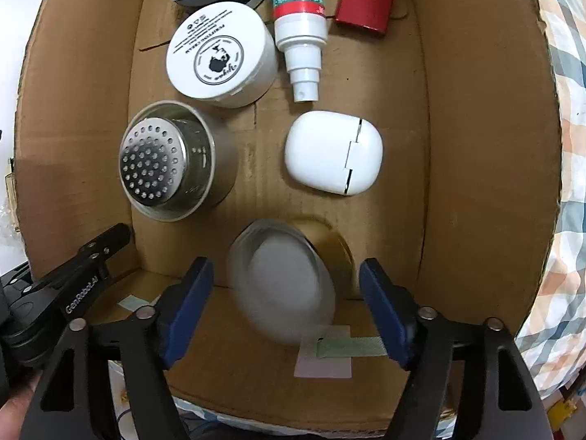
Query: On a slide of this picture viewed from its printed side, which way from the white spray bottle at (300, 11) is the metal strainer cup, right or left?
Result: Left.
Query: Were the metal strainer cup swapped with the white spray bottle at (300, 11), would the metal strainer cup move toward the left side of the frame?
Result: No.
